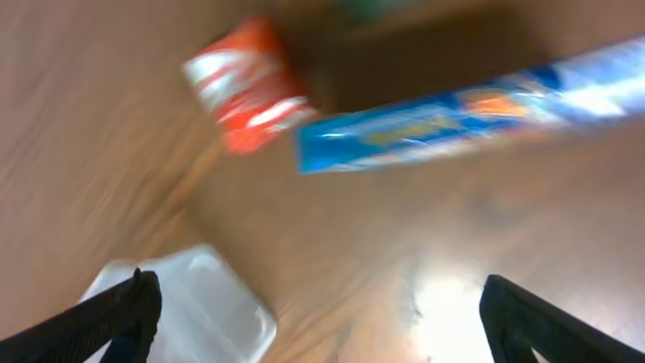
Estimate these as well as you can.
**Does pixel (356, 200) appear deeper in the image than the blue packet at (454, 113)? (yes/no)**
yes

